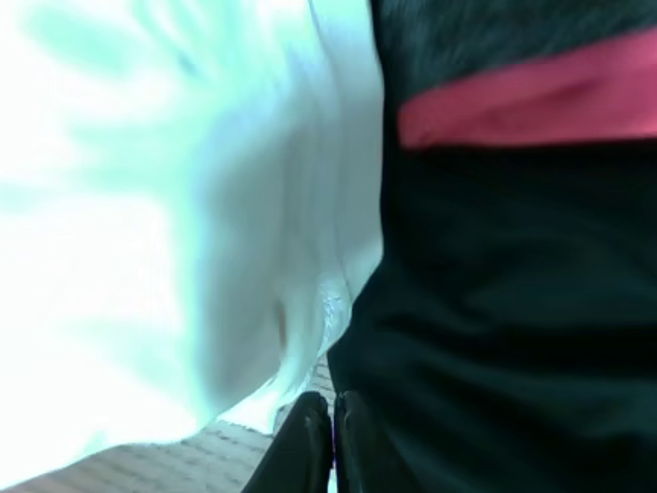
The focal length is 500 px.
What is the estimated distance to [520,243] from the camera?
0.137 meters

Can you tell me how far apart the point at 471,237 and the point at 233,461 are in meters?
0.111

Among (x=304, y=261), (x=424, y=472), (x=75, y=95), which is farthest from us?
(x=424, y=472)

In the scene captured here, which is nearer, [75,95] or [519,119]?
[75,95]

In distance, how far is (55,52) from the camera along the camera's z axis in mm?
83

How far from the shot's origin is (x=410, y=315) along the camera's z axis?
146 millimetres

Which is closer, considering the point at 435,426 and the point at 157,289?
the point at 157,289

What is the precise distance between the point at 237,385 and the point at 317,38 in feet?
0.247

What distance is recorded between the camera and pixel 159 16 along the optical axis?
0.089 meters

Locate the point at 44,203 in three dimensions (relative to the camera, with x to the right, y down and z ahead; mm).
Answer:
(-50, -7, 86)

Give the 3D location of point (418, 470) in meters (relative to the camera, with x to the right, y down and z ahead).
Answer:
(0.029, 0.072, 0.159)

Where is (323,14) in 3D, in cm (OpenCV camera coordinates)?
(-0.1, -4.9, 10.3)

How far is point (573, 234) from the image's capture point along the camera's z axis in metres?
0.135

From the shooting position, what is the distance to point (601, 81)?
0.399 ft

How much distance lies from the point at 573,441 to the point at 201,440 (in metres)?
0.121

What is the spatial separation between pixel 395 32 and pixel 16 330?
103 millimetres

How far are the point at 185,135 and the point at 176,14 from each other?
0.022 m

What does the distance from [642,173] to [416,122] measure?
6.2 centimetres

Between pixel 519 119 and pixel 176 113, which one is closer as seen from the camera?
pixel 176 113

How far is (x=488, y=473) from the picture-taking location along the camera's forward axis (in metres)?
0.156

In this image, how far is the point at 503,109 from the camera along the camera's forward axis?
0.410 ft

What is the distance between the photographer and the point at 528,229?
0.446 ft

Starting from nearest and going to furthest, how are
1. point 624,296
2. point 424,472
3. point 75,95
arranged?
point 75,95 → point 624,296 → point 424,472
